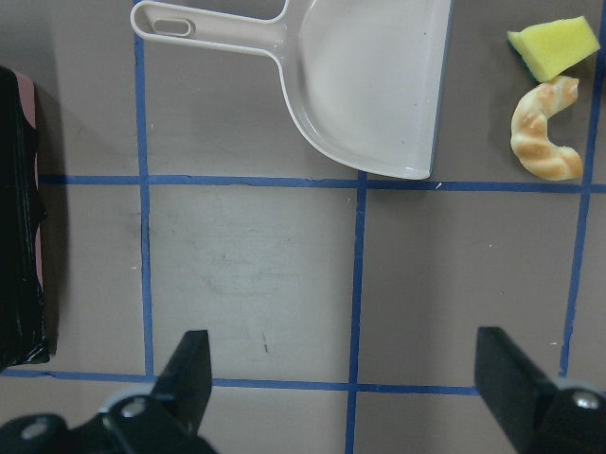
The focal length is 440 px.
the spot at pixel (29, 321) depth estimate ... 47.4 centimetres
the spot at pixel (99, 113) depth estimate ... 47.3 centimetres
the spot at pixel (343, 404) depth estimate ... 51.7 centimetres
the spot at pixel (76, 120) depth estimate ... 47.5 centimetres
the spot at pixel (480, 211) depth estimate ... 47.7 centimetres
the spot at pixel (47, 181) depth estimate ... 48.6 centimetres
range to the spot at pixel (251, 58) ... 46.0 centimetres
spatial distance the spot at pixel (76, 120) to the spot at pixel (99, 113) ... 2.8 centimetres
